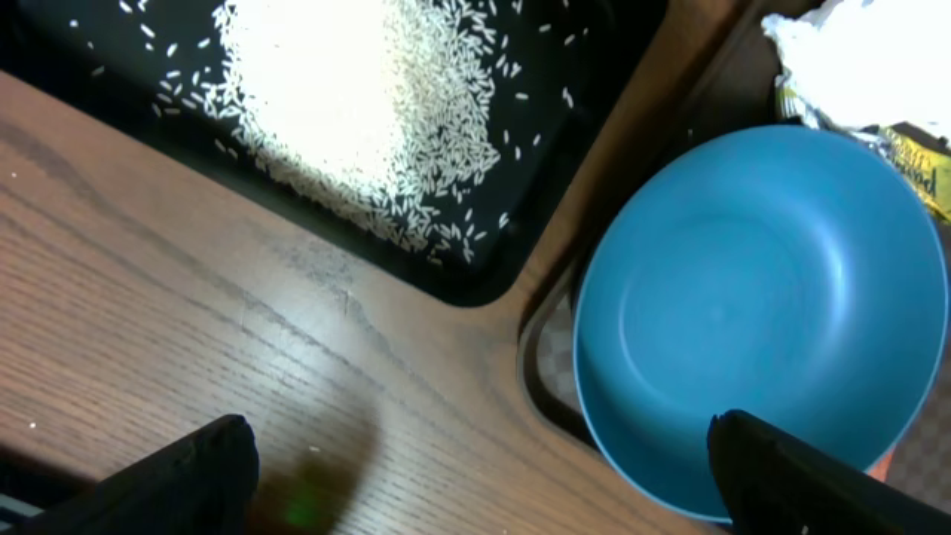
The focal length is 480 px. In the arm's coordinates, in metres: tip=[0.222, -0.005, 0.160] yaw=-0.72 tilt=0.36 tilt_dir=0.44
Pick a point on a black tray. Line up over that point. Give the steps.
Black tray: at (48, 57)
Where the gripper would land: (434, 304)
Error right in the picture ≈ -0.175 m
Error up in the picture ≈ 0.113 m
Picture right, in the arm's axes = (cos(yaw), sin(yaw)) = (cos(-0.72), sin(-0.72)) = (0.752, -0.659)
Picture up, in the arm's axes = (-sin(yaw), cos(yaw)) = (0.659, 0.752)
Move = error right × picture right + error up × picture up = -0.175 × (0.752, -0.659) + 0.113 × (0.659, 0.752) = (-0.057, 0.200) m
Goal = tip + move = (0.222, -0.005) + (-0.057, 0.200) = (0.165, 0.195) m
Distance to move = √((-0.057)² + 0.200²) = 0.208 m
Already lined up (within 0.02 m)? 0.208 ≥ 0.02, so no
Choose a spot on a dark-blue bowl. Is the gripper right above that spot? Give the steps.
Dark-blue bowl: at (764, 302)
Where the gripper would land: (434, 304)
Error right in the picture ≈ 0.196 m
Error up in the picture ≈ -0.009 m
Picture right, in the arm's axes = (cos(yaw), sin(yaw)) = (cos(-0.72), sin(-0.72)) = (0.752, -0.659)
Picture up, in the arm's axes = (-sin(yaw), cos(yaw)) = (0.659, 0.752)
Move = error right × picture right + error up × picture up = 0.196 × (0.752, -0.659) + (-0.009) × (0.659, 0.752) = (0.141, -0.136) m
Goal = tip + move = (0.222, -0.005) + (0.141, -0.136) = (0.363, -0.141) m
Distance to move = √(0.141² + (-0.136)²) = 0.196 m
Lined up (within 0.02 m)? 0.196 ≥ 0.02, so no
